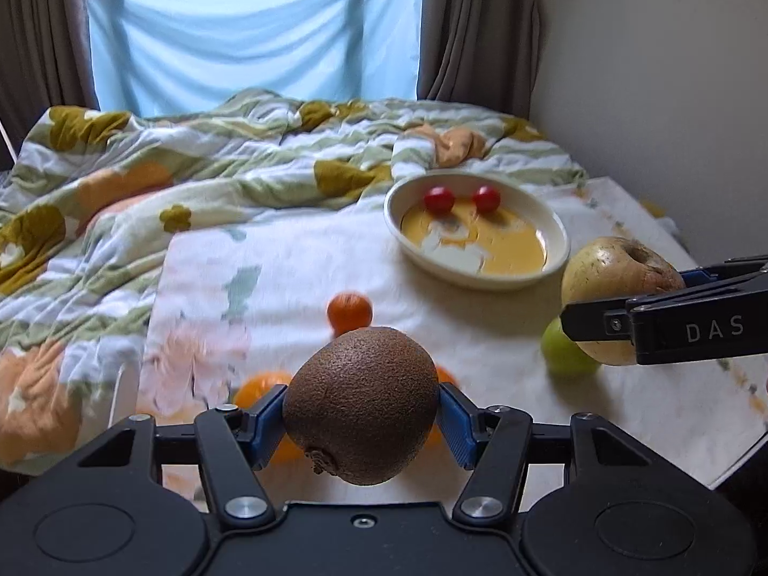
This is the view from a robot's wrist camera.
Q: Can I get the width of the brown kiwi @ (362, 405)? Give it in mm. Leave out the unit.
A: 54
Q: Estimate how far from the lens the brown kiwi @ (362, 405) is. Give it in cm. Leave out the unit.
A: 11.9
